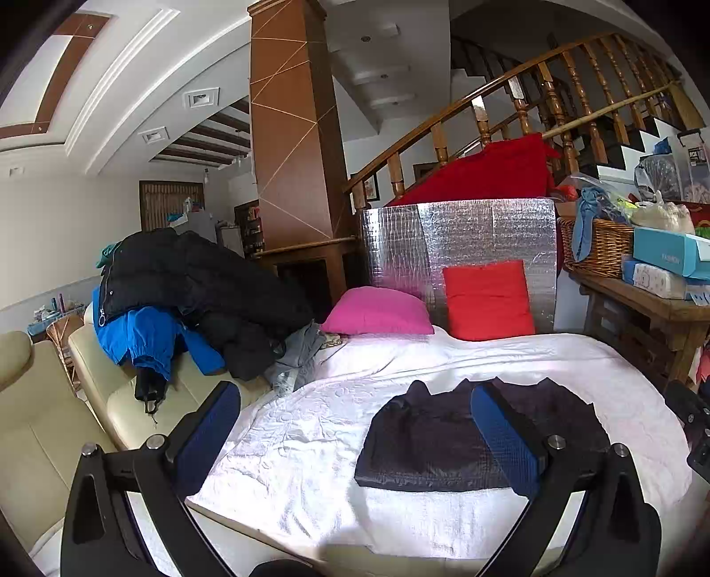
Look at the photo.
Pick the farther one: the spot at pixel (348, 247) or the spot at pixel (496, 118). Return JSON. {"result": "spot at pixel (496, 118)"}
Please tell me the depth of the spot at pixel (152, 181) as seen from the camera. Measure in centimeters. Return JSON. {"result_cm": 315}
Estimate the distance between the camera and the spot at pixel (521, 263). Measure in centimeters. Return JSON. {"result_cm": 113}
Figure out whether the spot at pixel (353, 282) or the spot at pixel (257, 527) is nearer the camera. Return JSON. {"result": "spot at pixel (257, 527)"}
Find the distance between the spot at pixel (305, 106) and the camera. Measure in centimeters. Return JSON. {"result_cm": 104}
